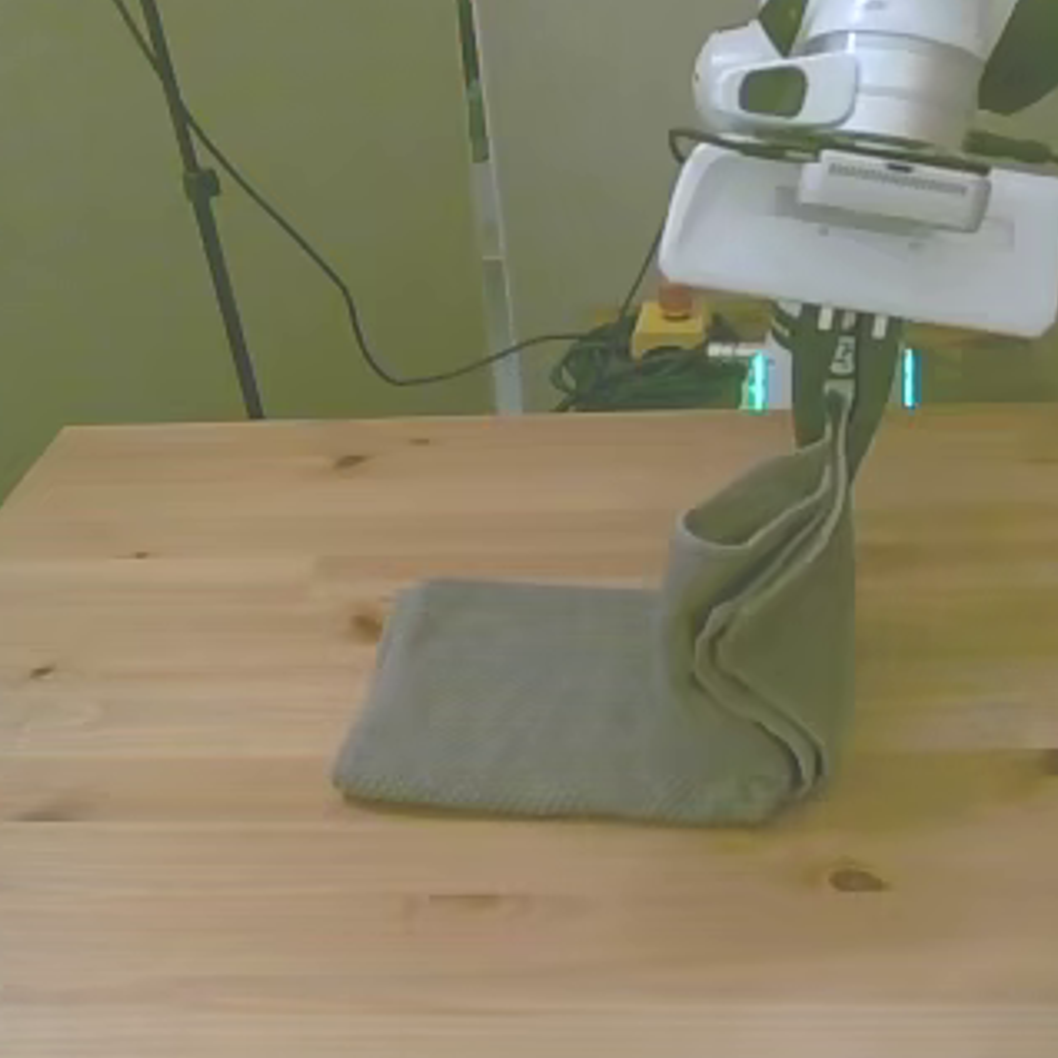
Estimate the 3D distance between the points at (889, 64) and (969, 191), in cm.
7.5
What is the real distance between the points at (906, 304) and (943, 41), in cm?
12.2
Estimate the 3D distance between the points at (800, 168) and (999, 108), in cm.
17.0
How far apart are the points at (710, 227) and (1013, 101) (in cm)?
21.2
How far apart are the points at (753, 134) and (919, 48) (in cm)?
8.5
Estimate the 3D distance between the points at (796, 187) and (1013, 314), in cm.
12.4
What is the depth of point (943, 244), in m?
0.641
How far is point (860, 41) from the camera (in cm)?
61.2
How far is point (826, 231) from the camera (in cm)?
63.9
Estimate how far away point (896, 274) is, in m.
0.642
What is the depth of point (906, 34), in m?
0.603
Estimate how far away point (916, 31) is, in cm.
60.2
